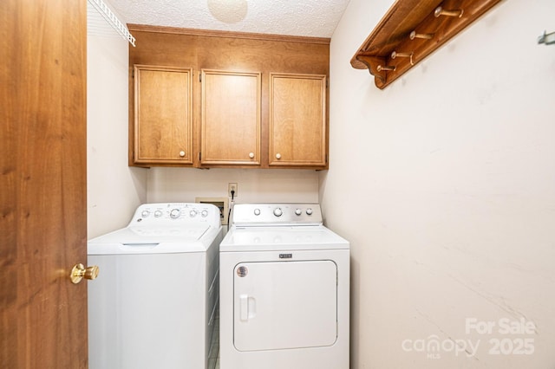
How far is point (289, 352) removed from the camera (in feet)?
3.90

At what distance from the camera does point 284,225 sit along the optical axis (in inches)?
68.4

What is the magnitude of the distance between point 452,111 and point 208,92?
62.0 inches

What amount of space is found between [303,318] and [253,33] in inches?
82.3

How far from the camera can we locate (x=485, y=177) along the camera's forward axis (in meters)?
0.56

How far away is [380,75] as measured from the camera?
963 millimetres

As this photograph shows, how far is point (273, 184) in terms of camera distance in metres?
2.03

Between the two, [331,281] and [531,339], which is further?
[331,281]

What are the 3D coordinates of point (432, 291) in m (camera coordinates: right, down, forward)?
(0.55, 0.38, 0.73)

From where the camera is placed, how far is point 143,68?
5.26ft

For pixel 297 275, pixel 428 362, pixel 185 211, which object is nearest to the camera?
pixel 428 362

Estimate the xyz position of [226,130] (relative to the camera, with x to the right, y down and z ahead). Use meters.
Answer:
(-0.41, -0.44, 1.68)

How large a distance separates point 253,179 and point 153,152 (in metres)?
0.86

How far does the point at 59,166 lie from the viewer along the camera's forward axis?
69 centimetres

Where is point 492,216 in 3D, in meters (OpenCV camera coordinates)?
(0.56, 0.08, 0.55)

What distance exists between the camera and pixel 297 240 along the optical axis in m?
1.30

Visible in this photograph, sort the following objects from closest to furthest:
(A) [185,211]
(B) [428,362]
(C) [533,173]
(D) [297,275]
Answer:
1. (C) [533,173]
2. (B) [428,362]
3. (D) [297,275]
4. (A) [185,211]

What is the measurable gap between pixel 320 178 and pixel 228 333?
1.42 metres

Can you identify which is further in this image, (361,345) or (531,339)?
(361,345)

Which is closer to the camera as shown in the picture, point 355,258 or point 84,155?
point 84,155

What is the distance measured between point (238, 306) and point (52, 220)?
91 cm

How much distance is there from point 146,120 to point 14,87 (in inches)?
45.0

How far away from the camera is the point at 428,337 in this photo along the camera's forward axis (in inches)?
29.2
